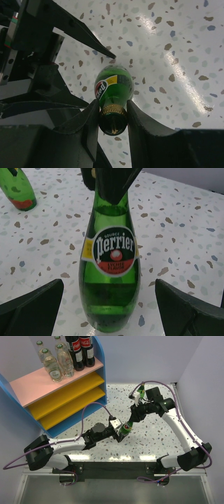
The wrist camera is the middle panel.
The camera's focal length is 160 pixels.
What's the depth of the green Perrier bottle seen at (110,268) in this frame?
approx. 5.2 inches
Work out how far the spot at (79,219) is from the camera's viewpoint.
approx. 16.9 inches
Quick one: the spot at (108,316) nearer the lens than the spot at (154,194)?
yes
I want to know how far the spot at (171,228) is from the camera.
approx. 16.0 inches
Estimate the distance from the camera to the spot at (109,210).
approx. 4.6 inches
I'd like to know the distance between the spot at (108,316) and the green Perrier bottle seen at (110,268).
approx. 2.1 inches
